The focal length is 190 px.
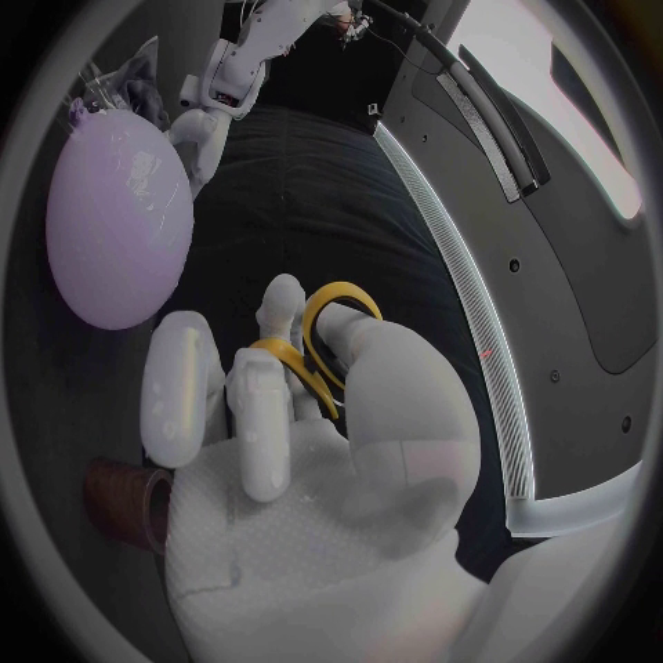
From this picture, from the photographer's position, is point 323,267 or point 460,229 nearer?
point 323,267

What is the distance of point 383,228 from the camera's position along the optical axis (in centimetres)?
122.1

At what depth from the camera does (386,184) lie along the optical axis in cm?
155.4

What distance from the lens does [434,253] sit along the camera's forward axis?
1367 millimetres

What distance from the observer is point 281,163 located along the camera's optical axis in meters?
1.14

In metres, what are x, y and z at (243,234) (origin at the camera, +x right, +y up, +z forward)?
(-0.399, 0.374, 0.807)

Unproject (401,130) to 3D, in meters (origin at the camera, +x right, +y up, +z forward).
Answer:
(0.913, 1.954, 1.665)

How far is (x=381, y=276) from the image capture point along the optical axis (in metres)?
1.02

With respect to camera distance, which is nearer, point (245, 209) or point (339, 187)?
point (245, 209)

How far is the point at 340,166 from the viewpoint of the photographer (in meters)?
1.39

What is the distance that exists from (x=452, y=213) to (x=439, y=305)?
71.3 cm

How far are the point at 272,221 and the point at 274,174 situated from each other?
42.2cm

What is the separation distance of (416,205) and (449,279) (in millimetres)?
744

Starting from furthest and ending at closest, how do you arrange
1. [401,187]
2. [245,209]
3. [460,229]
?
1. [401,187]
2. [460,229]
3. [245,209]

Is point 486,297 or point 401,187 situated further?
point 401,187

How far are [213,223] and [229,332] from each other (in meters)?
0.50

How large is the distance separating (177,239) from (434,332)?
1.20 metres

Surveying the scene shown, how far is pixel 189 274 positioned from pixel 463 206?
1843mm

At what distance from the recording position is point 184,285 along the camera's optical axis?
2.057 ft

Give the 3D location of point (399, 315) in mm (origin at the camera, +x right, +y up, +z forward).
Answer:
(400, 64, 968)

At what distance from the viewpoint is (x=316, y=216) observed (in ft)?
3.36

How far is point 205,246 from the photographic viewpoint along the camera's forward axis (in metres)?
0.72

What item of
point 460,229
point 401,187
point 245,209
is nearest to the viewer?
point 245,209
